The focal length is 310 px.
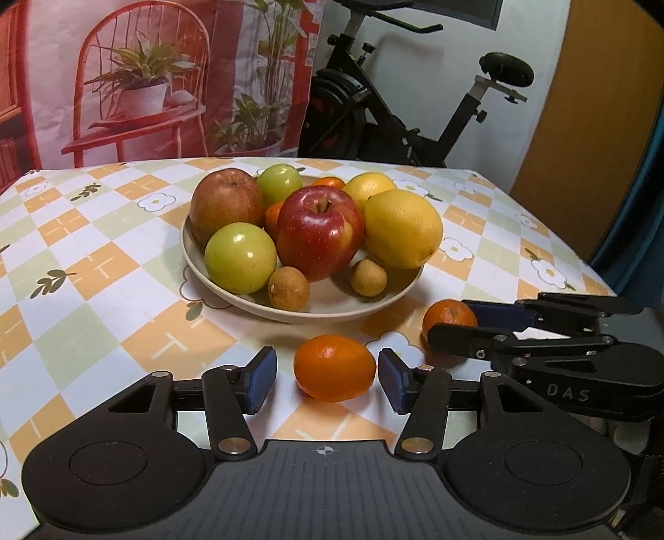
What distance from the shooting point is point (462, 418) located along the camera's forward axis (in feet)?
0.53

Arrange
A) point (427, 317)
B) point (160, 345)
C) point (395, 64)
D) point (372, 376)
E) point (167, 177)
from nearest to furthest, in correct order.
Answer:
point (372, 376)
point (160, 345)
point (427, 317)
point (167, 177)
point (395, 64)

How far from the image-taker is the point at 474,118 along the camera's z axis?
44.74 inches

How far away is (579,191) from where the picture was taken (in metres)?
0.59

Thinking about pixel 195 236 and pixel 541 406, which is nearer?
pixel 541 406

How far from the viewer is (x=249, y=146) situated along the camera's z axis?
1052 millimetres

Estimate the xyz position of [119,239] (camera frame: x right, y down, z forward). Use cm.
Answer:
(-19.0, -3.8, 24.0)

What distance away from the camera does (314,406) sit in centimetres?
16.3

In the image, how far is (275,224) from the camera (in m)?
0.22

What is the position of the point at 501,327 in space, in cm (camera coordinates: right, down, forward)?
(12.2, 3.2, 18.8)

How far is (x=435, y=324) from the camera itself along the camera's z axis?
0.594 ft

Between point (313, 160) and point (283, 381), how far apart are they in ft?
1.17

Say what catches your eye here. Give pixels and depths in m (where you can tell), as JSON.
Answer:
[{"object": "beige plate", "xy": [315, 310]}, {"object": "exercise bike", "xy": [379, 105], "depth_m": 1.096}]

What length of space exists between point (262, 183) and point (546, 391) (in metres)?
0.27

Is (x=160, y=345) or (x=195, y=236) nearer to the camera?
(x=160, y=345)

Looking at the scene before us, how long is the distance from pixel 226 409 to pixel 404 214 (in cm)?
17.0

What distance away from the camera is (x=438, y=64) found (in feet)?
3.53

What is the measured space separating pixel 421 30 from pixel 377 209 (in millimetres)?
1338
